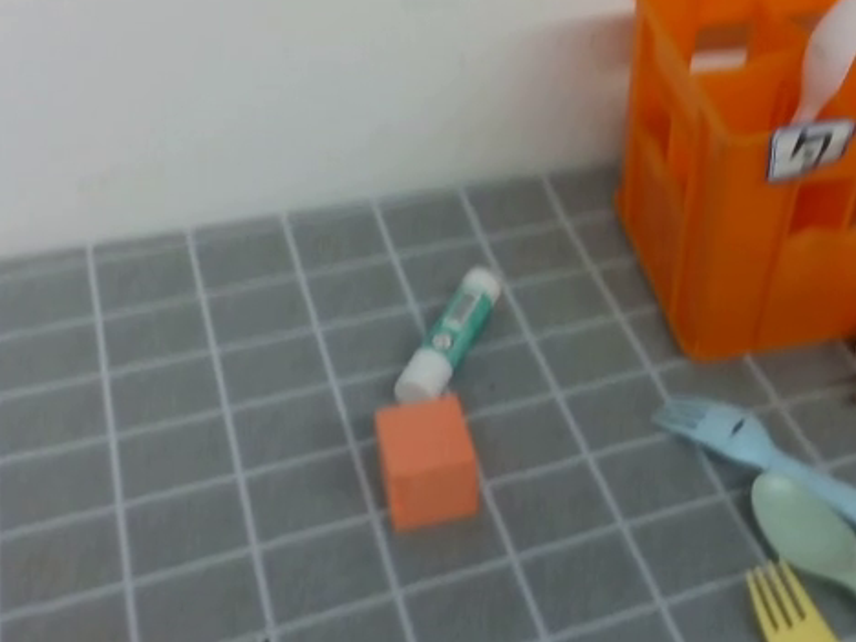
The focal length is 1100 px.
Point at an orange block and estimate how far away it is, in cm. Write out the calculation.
Pixel: (425, 443)
Edge pixels: (415, 405), (441, 523)
Size in pixels = √((441 - 415)² + (523 - 405)²) = 121 px
True size ≈ 5.2 cm
Distance = focal length · true size / size in pixels = 1100 · 5.2 / 121 = 47.3 cm
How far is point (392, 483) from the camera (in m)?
0.457
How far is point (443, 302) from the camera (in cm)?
58.3
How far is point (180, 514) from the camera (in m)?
0.480
